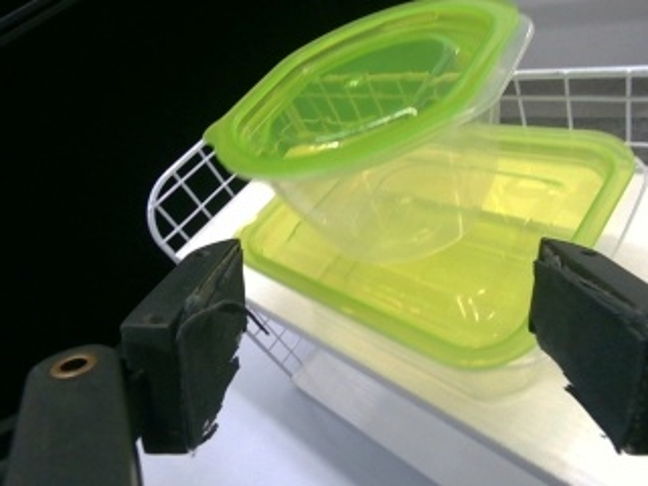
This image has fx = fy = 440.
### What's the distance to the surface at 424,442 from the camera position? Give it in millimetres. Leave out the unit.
345

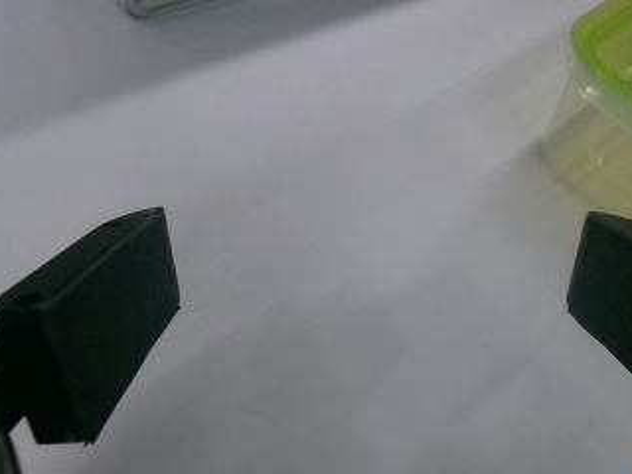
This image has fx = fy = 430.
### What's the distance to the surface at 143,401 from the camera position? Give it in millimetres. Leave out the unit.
118

